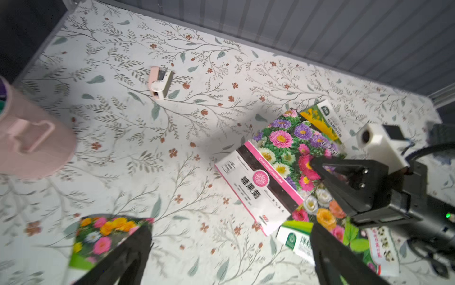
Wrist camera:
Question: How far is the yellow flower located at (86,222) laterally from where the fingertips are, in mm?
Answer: Left by 209 millimetres

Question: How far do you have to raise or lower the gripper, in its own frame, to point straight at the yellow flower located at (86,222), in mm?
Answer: Down by 116 millimetres

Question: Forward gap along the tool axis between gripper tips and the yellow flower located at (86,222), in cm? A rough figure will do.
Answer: Around 10 centimetres

